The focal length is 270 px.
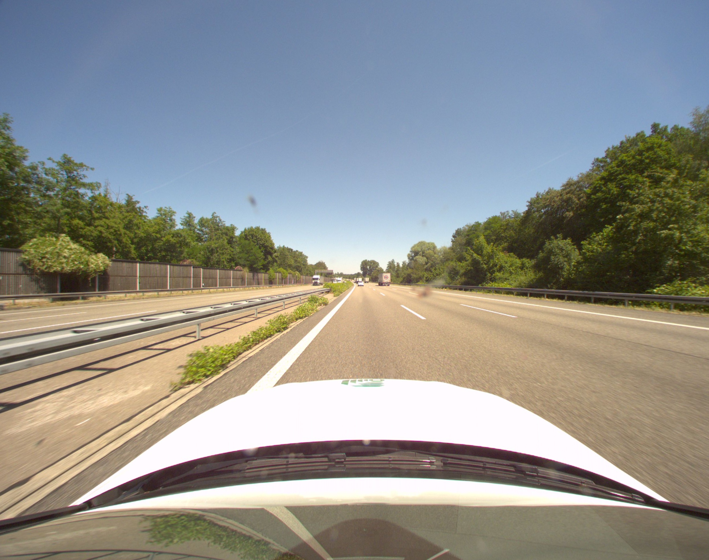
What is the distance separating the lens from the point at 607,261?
17.7 m

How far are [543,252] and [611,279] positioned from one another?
20.5 ft

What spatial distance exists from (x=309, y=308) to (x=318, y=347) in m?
6.36

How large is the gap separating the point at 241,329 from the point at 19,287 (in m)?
22.4

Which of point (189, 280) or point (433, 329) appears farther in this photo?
point (189, 280)

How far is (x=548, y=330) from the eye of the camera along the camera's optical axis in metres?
7.73

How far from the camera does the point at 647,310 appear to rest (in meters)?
12.1

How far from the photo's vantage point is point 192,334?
297 inches

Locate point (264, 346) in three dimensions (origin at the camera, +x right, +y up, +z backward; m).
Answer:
(-2.31, -1.63, -6.45)

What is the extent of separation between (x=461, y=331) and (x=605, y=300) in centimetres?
1661

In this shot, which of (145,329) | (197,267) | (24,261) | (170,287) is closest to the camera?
(145,329)

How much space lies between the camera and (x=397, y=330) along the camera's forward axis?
8.23 m

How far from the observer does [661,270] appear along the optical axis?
14.6 meters

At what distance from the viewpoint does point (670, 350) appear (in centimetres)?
549

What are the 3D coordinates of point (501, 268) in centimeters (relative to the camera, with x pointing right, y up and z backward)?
(1992, 131, -3715)

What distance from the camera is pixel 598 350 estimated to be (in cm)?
549

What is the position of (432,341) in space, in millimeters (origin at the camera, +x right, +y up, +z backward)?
(1804, -1541, -6524)

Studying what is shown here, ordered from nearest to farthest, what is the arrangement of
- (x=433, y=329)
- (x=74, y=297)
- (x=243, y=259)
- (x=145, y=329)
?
(x=145, y=329) < (x=433, y=329) < (x=74, y=297) < (x=243, y=259)

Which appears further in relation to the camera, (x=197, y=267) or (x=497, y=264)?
(x=197, y=267)

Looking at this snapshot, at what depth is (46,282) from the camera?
1985cm

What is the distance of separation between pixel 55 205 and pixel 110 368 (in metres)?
28.1

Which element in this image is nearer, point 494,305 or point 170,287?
point 494,305

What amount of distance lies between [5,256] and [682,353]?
32.9 m
